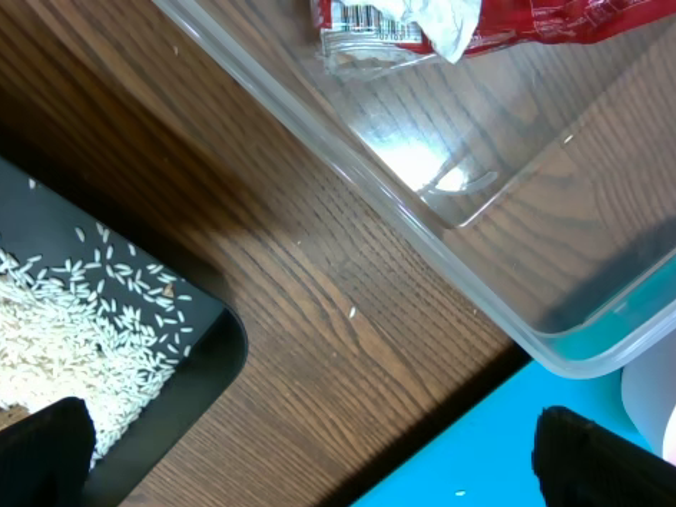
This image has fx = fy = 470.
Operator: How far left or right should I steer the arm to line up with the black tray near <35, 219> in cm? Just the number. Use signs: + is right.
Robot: -11.5
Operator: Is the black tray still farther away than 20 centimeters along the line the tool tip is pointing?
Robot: no
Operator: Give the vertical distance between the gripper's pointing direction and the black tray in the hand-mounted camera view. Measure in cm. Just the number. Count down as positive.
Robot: -0.4
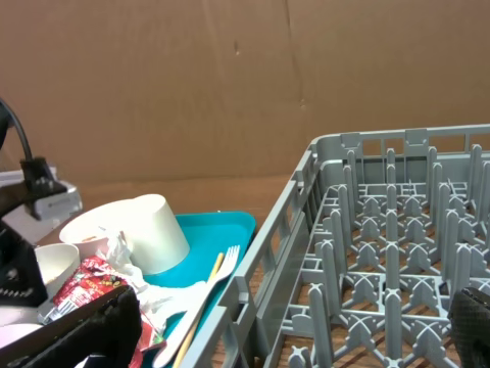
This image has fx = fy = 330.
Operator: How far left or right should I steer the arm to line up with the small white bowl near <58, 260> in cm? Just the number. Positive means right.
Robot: -29.9
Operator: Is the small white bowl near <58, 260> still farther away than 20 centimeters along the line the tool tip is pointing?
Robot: yes
